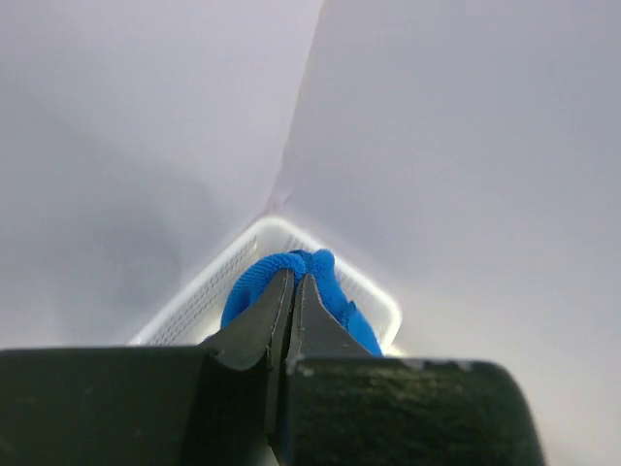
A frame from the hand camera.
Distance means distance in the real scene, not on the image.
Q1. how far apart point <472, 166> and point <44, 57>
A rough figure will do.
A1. around 0.33 meters

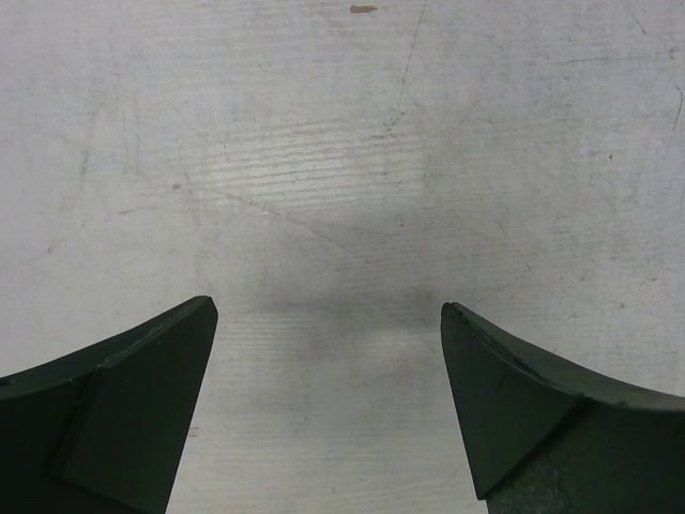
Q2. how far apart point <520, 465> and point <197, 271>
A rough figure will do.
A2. around 0.17 meters

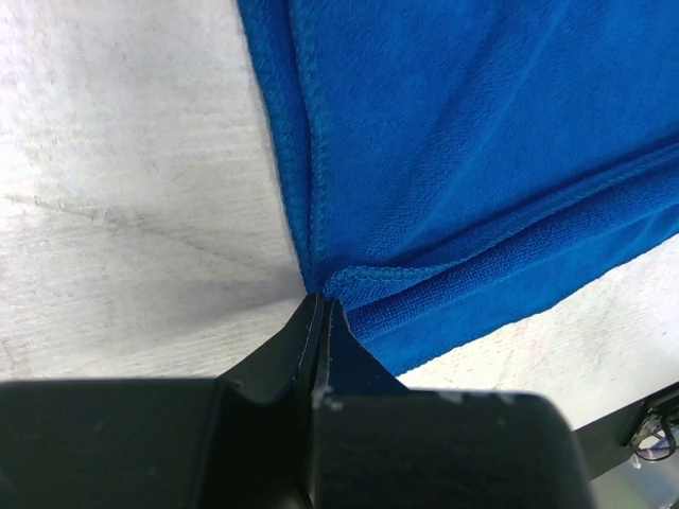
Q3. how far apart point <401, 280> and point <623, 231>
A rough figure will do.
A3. around 0.14 meters

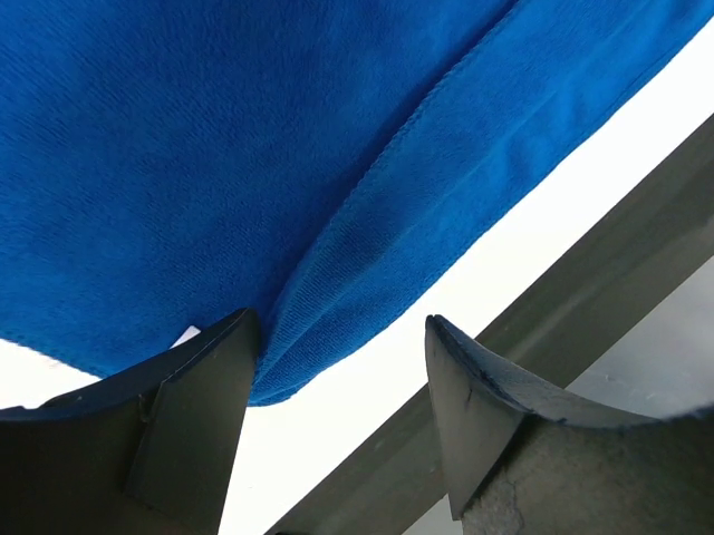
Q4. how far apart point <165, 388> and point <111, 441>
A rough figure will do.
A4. around 0.02 meters

